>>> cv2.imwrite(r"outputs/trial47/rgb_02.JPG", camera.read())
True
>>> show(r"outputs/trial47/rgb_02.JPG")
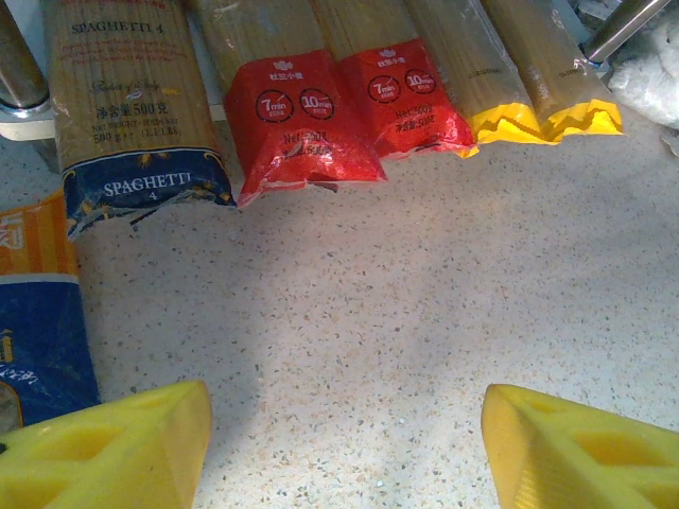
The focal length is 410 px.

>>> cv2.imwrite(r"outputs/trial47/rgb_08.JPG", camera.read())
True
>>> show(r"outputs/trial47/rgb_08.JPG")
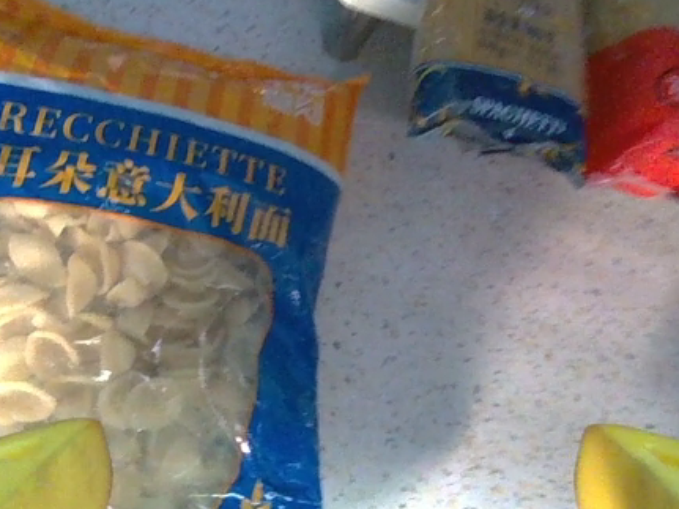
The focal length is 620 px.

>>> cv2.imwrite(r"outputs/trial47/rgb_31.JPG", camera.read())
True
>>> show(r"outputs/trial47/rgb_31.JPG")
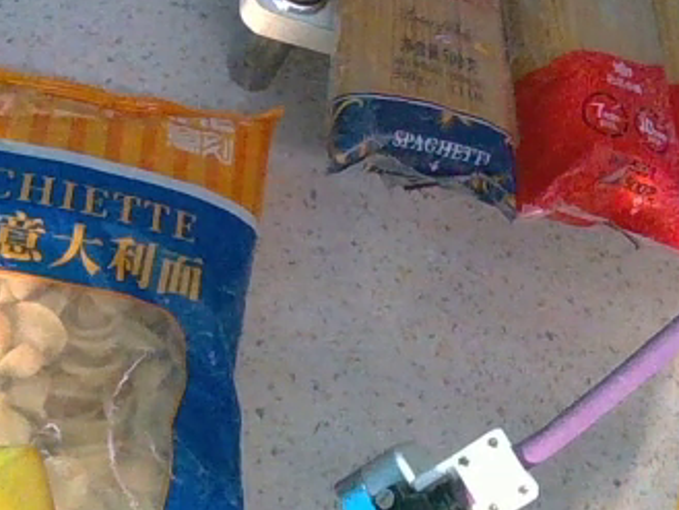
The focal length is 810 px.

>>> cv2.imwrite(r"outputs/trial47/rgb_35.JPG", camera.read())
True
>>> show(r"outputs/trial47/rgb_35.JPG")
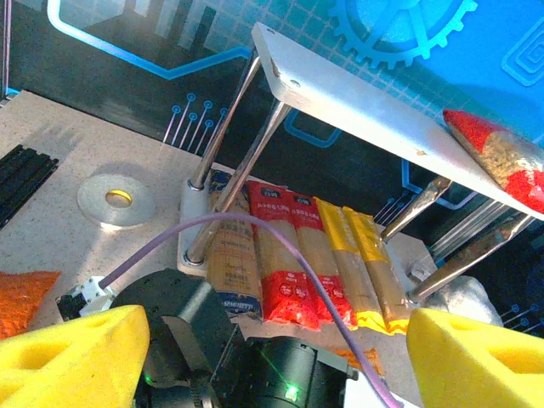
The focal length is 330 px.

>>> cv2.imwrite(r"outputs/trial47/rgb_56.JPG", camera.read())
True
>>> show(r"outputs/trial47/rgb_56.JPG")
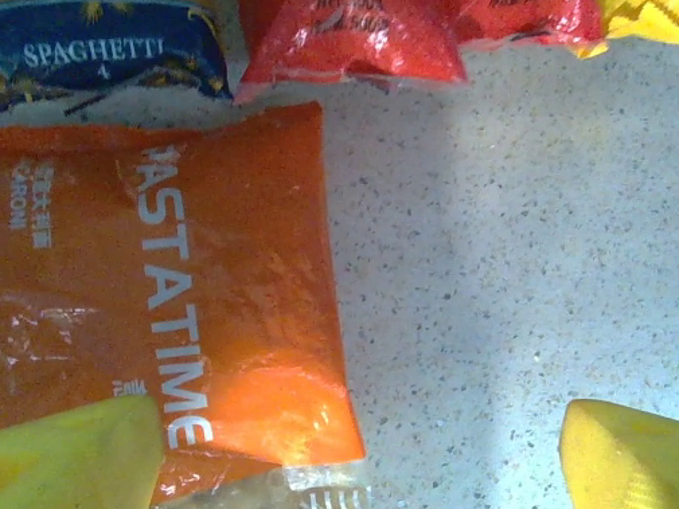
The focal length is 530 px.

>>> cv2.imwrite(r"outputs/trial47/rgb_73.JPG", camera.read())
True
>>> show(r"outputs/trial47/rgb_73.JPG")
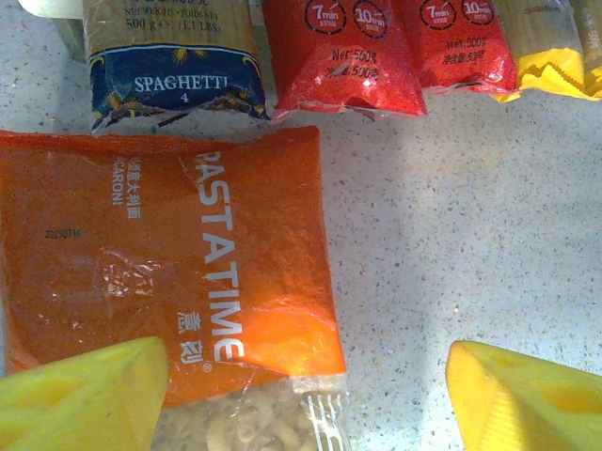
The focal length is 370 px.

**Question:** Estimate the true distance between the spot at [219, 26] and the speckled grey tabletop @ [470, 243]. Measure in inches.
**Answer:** 9.7 inches.

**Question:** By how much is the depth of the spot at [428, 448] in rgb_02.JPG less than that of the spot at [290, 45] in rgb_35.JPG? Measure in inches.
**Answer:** 5.8 inches.

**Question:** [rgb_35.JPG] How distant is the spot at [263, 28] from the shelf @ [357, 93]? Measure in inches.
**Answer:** 5.8 inches.

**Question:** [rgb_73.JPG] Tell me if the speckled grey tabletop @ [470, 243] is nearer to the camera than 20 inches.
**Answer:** Yes.

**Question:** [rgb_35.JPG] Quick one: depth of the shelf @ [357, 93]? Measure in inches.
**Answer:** 16.5 inches.

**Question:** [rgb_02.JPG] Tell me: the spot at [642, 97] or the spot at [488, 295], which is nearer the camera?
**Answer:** The spot at [488, 295].

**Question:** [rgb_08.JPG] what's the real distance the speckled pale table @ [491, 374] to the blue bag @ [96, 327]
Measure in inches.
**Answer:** 7.3 inches.

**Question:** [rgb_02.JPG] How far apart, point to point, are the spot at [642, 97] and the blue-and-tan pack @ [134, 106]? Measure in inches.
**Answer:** 21.2 inches.

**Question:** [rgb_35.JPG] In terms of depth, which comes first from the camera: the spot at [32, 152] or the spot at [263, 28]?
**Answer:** The spot at [263, 28].

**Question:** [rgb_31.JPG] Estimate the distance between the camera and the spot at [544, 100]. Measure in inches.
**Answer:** 13.2 inches.

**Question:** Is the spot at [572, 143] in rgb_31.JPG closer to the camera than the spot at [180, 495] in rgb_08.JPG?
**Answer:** No.

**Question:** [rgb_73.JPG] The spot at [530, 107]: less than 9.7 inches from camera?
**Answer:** No.

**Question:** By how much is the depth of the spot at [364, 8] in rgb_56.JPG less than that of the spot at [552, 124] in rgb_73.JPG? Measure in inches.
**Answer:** 7.4 inches.

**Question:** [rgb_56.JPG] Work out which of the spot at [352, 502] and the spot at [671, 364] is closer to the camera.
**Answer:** The spot at [352, 502].

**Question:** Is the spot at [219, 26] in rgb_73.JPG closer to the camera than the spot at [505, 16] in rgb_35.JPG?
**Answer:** Yes.

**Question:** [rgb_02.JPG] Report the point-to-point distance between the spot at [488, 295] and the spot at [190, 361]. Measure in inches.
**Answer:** 9.1 inches.

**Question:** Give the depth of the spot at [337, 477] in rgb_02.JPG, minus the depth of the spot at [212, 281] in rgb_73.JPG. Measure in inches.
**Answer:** 2.7 inches.

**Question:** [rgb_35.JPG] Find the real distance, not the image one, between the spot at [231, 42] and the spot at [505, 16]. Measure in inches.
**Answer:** 20.8 inches.

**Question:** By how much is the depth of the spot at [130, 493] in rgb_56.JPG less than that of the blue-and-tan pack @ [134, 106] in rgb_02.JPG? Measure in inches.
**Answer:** 4.8 inches.

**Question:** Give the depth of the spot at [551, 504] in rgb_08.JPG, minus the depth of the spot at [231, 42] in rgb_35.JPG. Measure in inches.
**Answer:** -12.7 inches.

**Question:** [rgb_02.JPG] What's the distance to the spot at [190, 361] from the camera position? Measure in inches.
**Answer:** 10.1 inches.

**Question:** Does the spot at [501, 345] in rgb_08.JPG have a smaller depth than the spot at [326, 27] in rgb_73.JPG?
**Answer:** No.

